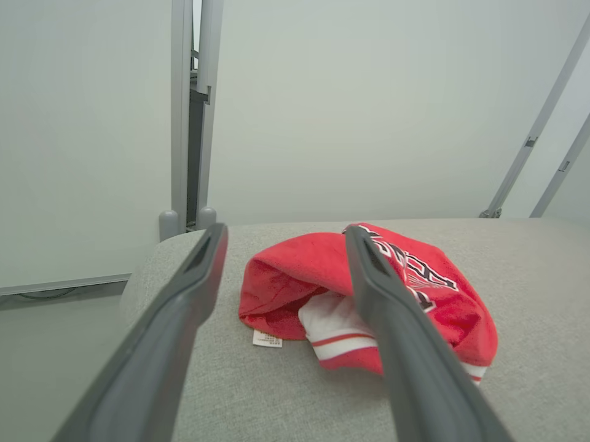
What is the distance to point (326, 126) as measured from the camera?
2.227 feet

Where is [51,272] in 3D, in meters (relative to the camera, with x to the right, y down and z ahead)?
(-0.503, 0.106, 0.600)

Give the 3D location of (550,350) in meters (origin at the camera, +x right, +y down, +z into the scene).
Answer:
(0.256, 0.130, 0.295)

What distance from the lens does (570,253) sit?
518 mm

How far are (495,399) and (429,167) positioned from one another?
742mm

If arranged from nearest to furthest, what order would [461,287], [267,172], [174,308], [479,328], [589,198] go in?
[174,308] → [479,328] → [461,287] → [267,172] → [589,198]

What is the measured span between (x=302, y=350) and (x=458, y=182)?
2.997 ft

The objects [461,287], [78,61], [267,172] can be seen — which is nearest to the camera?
[461,287]

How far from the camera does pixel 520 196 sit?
1.090 metres

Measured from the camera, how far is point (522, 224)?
61.6cm

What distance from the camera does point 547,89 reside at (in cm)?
88.4

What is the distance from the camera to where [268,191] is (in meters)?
0.718

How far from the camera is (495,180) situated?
1.033 m

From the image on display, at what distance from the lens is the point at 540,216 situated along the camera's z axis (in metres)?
1.044

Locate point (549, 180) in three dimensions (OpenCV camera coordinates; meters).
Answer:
(0.854, -0.138, 0.997)

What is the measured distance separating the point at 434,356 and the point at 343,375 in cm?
19.9

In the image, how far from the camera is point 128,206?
0.595 meters

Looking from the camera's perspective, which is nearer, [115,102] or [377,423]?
[377,423]

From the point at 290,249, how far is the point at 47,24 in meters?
0.504

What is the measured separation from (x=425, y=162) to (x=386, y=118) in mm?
218

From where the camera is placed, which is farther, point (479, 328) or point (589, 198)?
point (589, 198)

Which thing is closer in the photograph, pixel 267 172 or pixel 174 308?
pixel 174 308

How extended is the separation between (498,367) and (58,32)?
686mm
